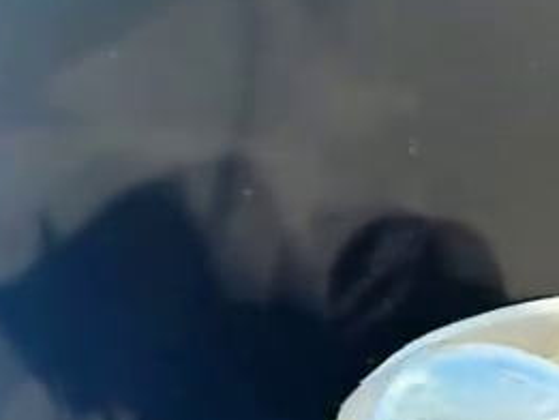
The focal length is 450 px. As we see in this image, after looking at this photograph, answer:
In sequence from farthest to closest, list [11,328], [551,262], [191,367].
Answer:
[11,328], [191,367], [551,262]

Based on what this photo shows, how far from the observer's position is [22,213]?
0.221m

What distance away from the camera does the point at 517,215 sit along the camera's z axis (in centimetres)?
17.3

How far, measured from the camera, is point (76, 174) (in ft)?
0.711

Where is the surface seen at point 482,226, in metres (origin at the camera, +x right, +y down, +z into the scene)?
(0.084, 0.004, 0.175)

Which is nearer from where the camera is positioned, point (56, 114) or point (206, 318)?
point (206, 318)

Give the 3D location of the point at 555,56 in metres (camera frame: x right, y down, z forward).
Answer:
(0.129, -0.079, 0.180)

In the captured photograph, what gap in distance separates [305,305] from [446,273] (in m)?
0.060

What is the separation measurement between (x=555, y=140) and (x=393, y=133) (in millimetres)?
75

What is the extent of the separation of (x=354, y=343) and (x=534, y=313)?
0.074 metres

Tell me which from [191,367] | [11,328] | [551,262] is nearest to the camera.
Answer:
[551,262]

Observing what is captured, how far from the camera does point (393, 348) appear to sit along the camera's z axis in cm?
17.5

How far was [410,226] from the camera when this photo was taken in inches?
7.14

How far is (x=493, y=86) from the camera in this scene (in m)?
0.183

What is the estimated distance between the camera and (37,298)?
8.31 inches

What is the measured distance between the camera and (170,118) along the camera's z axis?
21.0 cm

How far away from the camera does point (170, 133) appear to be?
0.685 ft

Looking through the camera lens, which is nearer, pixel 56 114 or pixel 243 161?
pixel 243 161

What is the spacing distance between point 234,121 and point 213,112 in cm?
1.2

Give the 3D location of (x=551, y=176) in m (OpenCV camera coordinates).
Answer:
(0.117, -0.019, 0.173)

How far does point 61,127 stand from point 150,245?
0.292ft

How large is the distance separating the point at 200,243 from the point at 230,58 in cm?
8.9

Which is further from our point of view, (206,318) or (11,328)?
(11,328)
